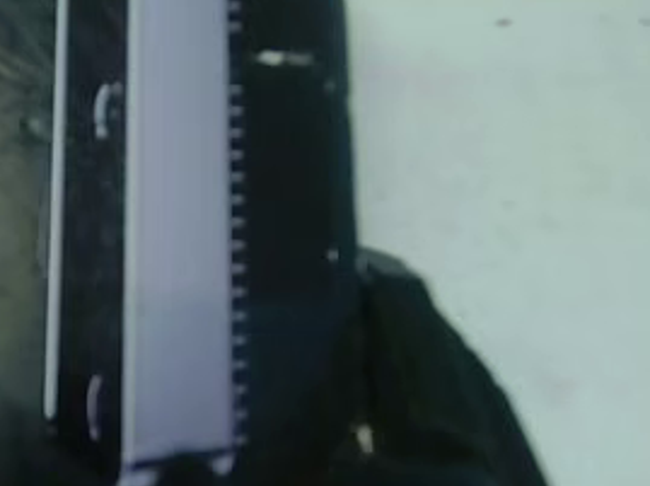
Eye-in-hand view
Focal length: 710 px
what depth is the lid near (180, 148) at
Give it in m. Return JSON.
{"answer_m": 0.093}
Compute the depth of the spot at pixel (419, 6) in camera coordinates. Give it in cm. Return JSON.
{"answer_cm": 15.7}
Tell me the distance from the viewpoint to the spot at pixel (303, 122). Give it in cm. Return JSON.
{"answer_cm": 10.1}
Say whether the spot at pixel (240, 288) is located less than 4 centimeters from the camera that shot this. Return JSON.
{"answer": false}
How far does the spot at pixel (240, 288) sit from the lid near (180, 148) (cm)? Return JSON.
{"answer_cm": 2.0}
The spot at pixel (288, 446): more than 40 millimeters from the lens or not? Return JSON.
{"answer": true}
